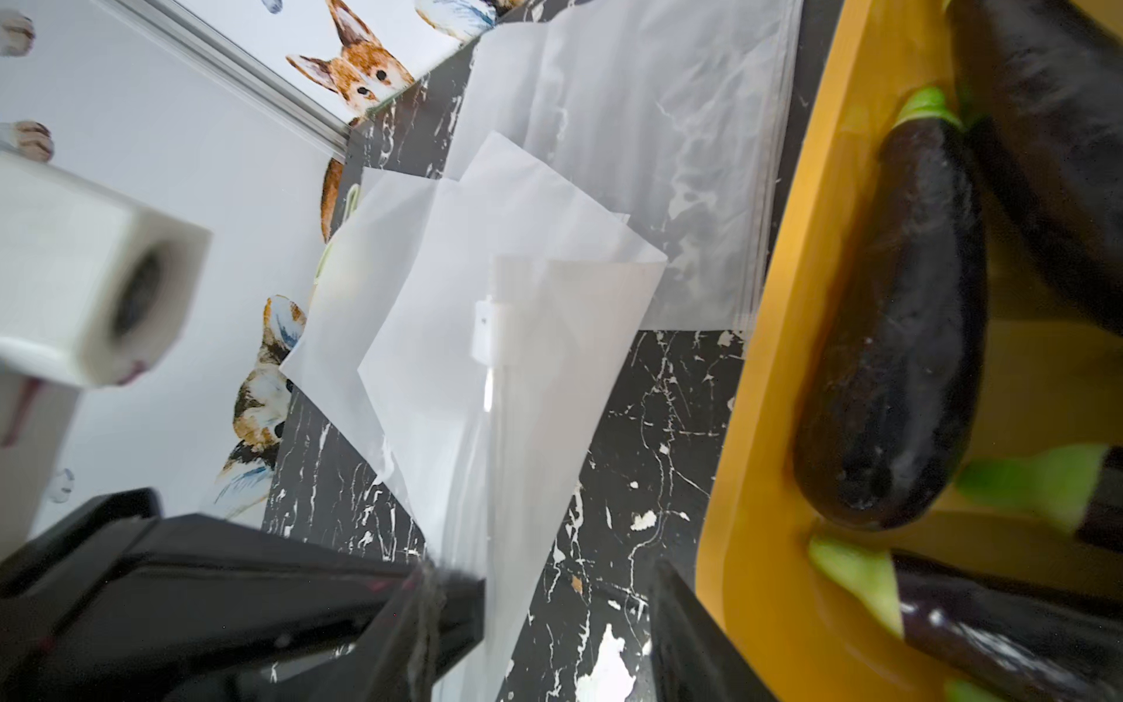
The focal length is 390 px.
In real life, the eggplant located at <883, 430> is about 5.2 inches long.
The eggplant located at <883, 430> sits 4.8 inches from the camera.
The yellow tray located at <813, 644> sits 5.3 inches from the camera.
